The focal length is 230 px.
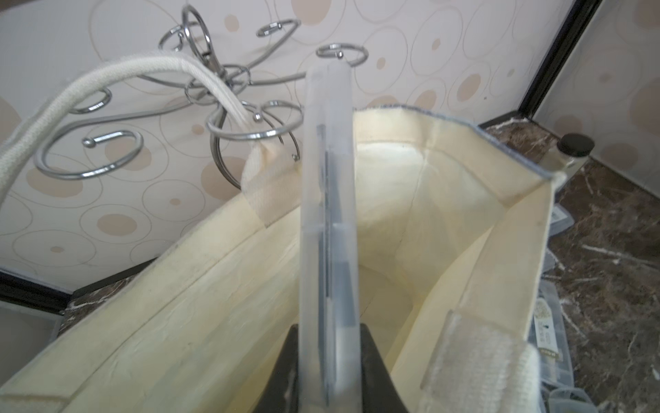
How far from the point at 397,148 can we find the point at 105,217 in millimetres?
518

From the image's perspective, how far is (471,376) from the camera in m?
0.103

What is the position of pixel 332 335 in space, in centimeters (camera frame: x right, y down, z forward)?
(0.1, 3.7, 7.0)

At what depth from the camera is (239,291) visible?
188mm

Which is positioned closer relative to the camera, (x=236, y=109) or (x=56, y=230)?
(x=236, y=109)

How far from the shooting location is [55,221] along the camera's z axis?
0.390 metres

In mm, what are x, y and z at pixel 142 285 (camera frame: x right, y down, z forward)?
(-100, 40, 124)

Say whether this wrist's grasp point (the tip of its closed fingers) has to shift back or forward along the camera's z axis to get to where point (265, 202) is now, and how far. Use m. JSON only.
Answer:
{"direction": "forward", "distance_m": 0.061}

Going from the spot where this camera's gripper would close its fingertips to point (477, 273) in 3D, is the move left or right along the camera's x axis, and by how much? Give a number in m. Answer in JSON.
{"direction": "right", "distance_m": 0.083}

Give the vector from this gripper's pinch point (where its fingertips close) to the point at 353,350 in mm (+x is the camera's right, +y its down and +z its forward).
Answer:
(8, -10, -26)

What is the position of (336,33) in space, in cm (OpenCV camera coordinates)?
(1.4, -24.7, 35.3)

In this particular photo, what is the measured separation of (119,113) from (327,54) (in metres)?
0.315

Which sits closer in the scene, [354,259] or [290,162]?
[354,259]

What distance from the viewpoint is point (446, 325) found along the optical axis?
0.396 ft

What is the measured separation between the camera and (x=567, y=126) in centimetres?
56.0

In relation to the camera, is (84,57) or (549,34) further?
(549,34)

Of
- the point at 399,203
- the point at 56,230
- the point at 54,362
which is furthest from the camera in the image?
the point at 56,230

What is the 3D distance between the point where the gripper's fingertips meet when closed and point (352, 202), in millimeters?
55

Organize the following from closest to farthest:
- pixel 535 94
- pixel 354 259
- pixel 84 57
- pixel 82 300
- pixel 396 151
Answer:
pixel 354 259 < pixel 396 151 < pixel 84 57 < pixel 82 300 < pixel 535 94

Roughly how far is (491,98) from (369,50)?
378 mm

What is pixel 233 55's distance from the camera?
1.069 feet

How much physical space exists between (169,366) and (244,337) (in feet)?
0.237

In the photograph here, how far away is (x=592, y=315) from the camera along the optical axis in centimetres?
33.0

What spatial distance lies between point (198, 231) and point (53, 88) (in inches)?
13.05

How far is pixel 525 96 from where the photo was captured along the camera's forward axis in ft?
1.960

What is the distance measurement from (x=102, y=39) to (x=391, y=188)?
36.8 cm

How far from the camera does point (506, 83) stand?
0.547m
